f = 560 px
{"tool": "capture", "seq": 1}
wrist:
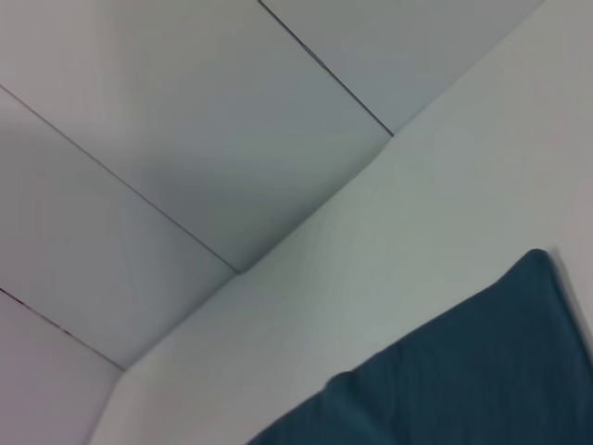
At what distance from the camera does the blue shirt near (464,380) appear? 426 millimetres
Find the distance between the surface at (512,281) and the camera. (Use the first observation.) 455 millimetres
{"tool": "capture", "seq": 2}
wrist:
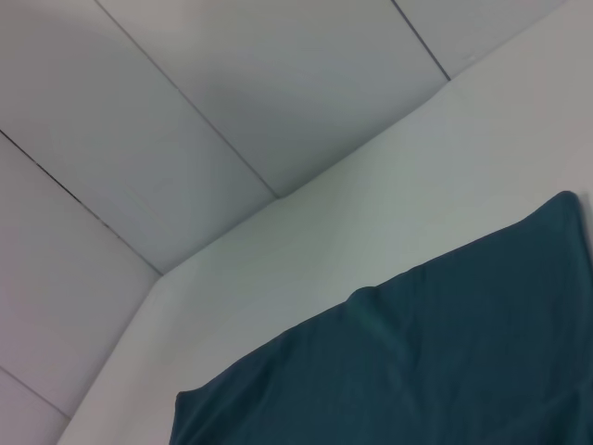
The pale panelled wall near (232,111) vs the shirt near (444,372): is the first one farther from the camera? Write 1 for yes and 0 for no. 1
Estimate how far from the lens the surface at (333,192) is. 903 millimetres
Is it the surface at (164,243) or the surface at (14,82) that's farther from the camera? the surface at (164,243)
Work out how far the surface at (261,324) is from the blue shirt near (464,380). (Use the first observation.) 434 millimetres
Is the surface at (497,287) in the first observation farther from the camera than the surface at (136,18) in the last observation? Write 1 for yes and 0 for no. 0
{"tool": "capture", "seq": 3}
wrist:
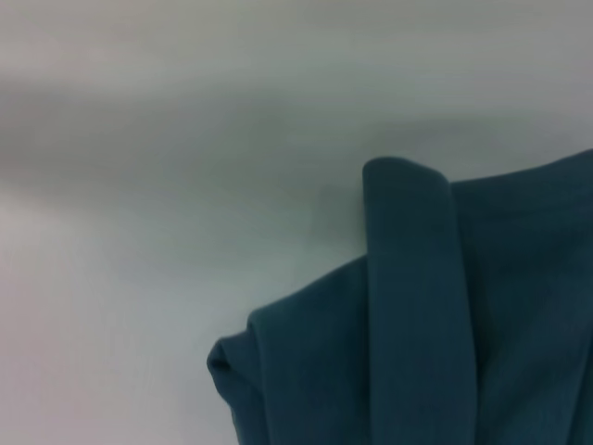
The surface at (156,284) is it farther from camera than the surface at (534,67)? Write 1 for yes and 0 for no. 0
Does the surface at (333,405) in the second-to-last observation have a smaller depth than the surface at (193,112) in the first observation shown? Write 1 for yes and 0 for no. 1
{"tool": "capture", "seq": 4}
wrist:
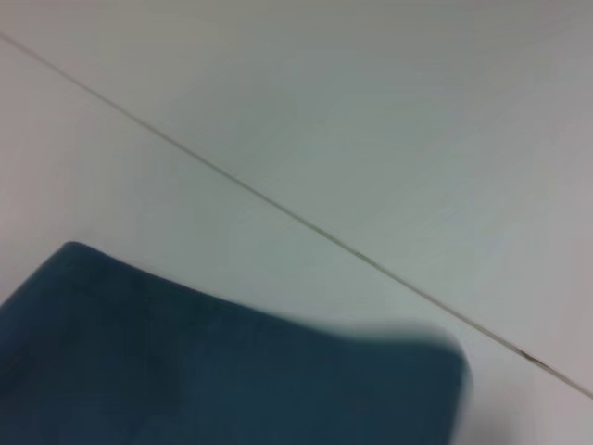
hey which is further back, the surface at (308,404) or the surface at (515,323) the surface at (515,323)
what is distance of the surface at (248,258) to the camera 328 millimetres
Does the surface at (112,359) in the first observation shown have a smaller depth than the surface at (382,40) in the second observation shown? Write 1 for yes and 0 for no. 0
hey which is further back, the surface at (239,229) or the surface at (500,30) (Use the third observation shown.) the surface at (500,30)
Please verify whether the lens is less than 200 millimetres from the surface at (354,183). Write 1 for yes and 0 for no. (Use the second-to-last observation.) 0
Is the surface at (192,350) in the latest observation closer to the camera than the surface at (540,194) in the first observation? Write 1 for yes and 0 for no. 1
